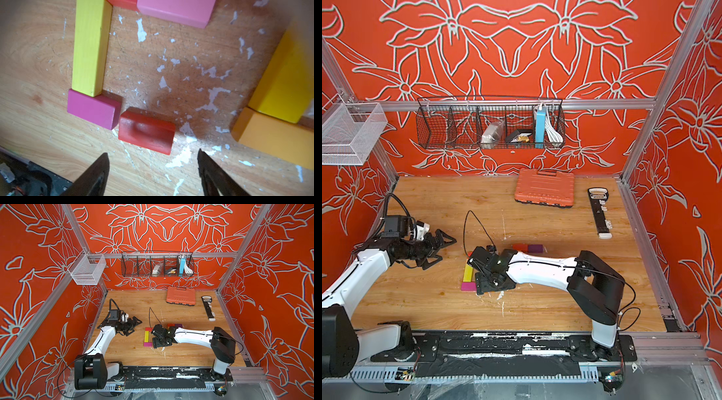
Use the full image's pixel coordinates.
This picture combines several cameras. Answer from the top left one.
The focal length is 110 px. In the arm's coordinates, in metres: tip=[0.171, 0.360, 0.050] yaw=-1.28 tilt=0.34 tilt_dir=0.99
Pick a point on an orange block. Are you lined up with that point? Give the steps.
Orange block: at (275, 137)
Spot straight below the gripper: (158, 143)
Error right in the picture ≈ 0.098 m
Error up in the picture ≈ 0.020 m
Picture right, in the arm's axes = (cos(yaw), sin(yaw)) = (cos(-1.28), sin(-1.28)) = (0.287, -0.958)
Picture up, in the arm's axes = (-sin(yaw), cos(yaw)) = (0.958, 0.287)
Move = error right · picture right + error up · picture up = 0.098 · (0.287, -0.958) + 0.020 · (0.958, 0.287) = (0.047, -0.088) m
Goal = tip + move = (0.171, 0.360) + (0.047, -0.088) = (0.218, 0.272) m
Length of the move = √(0.047² + (-0.088)²) = 0.100 m
Lined up (within 0.02 m)? 0.100 ≥ 0.02, so no
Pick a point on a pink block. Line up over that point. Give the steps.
Pink block: at (176, 9)
Spot straight below the gripper: (158, 143)
Error right in the picture ≈ 0.012 m
Error up in the picture ≈ 0.114 m
Picture right, in the arm's axes = (cos(yaw), sin(yaw)) = (cos(-1.28), sin(-1.28)) = (0.287, -0.958)
Picture up, in the arm's axes = (-sin(yaw), cos(yaw)) = (0.958, 0.287)
Move = error right · picture right + error up · picture up = 0.012 · (0.287, -0.958) + 0.114 · (0.958, 0.287) = (0.113, 0.021) m
Goal = tip + move = (0.171, 0.360) + (0.113, 0.021) = (0.284, 0.381) m
Length of the move = √(0.113² + 0.021²) = 0.115 m
Lined up to begin with (within 0.02 m)? 0.115 ≥ 0.02, so no
